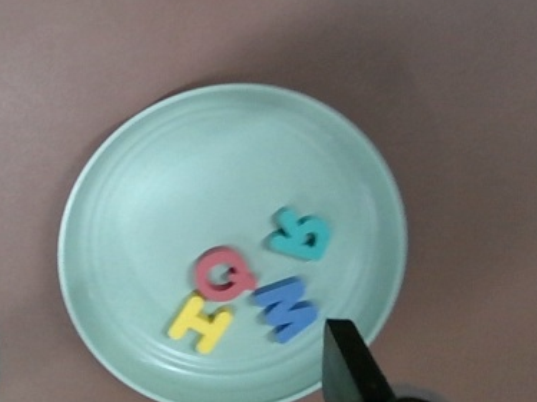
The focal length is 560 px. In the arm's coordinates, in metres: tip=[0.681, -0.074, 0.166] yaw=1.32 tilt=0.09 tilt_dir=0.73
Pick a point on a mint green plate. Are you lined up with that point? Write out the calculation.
Mint green plate: at (196, 173)
Where the gripper would land: (157, 201)
Offset right in the picture ~ 0.024 m
Offset up in the picture ~ 0.016 m
Picture right, in the arm's axes = (cos(yaw), sin(yaw)) = (cos(1.32), sin(1.32)) = (0.248, 0.969)
Picture up, in the arm's axes = (-sin(yaw), cos(yaw)) = (-0.969, 0.248)
Move = offset right * picture right + offset up * picture up = 0.024 * (0.248, 0.969) + 0.016 * (-0.969, 0.248) = (-0.010, 0.027) m
New position = tip + move = (0.681, -0.074) + (-0.010, 0.027) = (0.671, -0.047) m
Length of the move = sqrt((-0.010)**2 + 0.027**2) = 0.029 m
Lined up (within 0.02 m)? 0.029 >= 0.02, so no
